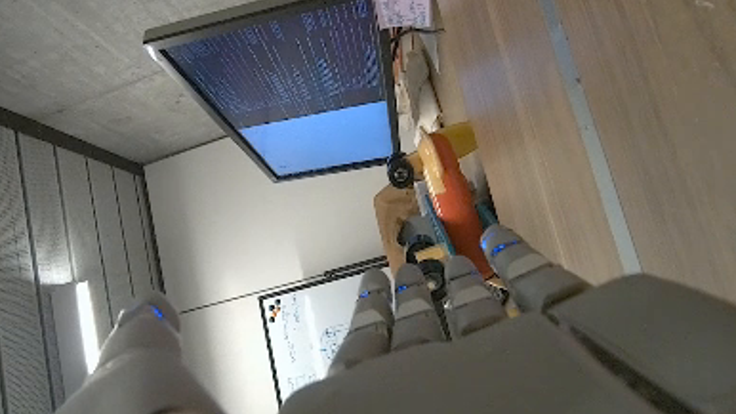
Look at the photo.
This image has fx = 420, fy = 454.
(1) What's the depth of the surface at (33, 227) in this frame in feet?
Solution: 5.0
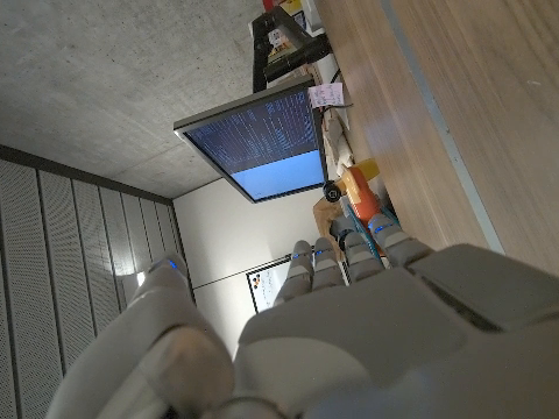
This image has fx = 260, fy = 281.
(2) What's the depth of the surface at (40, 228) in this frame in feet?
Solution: 4.2
